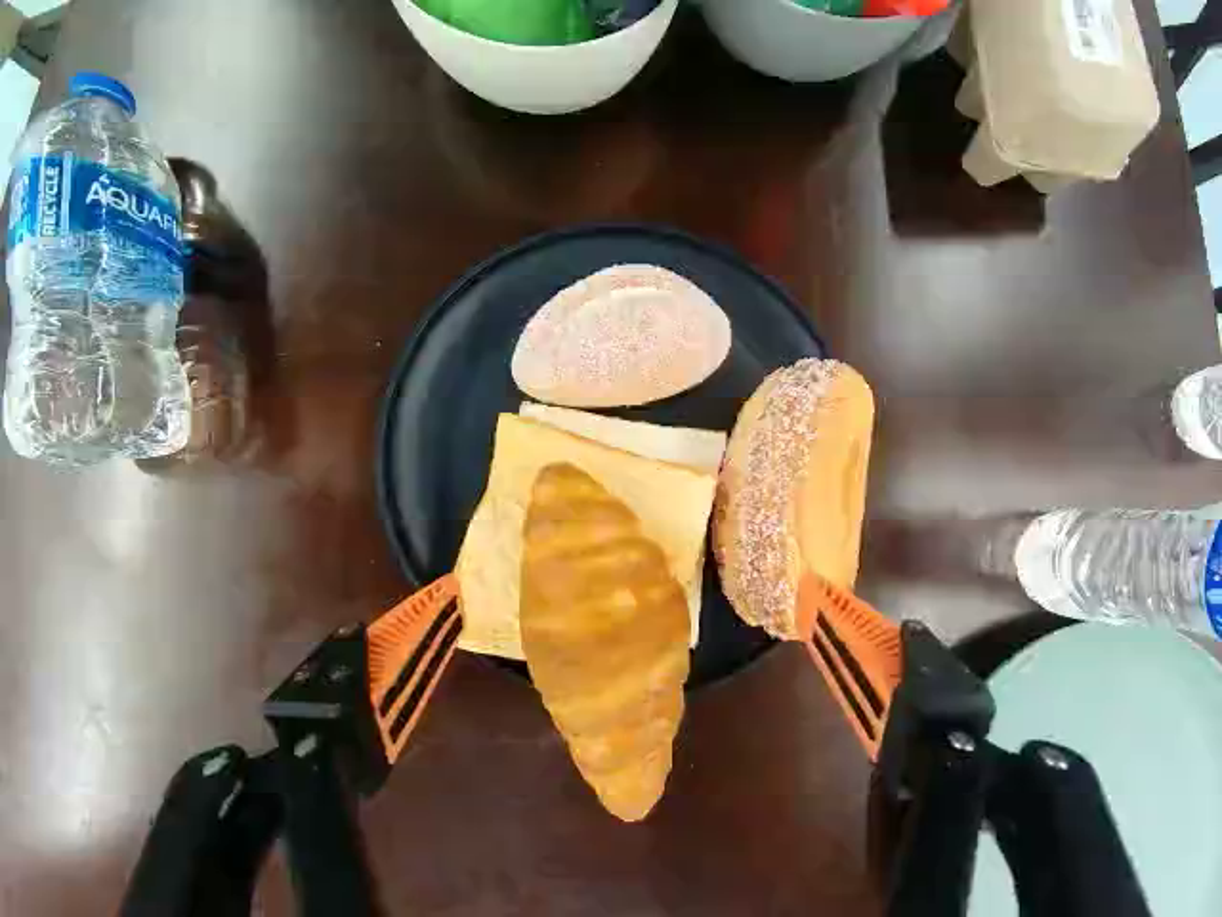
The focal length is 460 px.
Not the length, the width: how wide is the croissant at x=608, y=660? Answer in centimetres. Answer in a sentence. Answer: The croissant at x=608, y=660 is approximately 6.4 cm in width.
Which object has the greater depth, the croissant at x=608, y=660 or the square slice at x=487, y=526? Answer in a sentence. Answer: Ranking the croissant at x=608, y=660 and the square slice at x=487, y=526 by depth, the farther comes out as the square slice.
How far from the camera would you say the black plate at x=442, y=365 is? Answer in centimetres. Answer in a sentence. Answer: The camera sees the black plate at x=442, y=365 at a depth of 24.2 cm.
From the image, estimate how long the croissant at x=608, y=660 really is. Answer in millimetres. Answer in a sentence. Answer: The estimate for the length of the croissant at x=608, y=660 is 126 mm.
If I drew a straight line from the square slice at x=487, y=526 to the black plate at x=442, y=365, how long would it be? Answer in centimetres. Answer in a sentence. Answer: The distance separating the square slice at x=487, y=526 and the black plate at x=442, y=365 is roughly 9.6 cm.
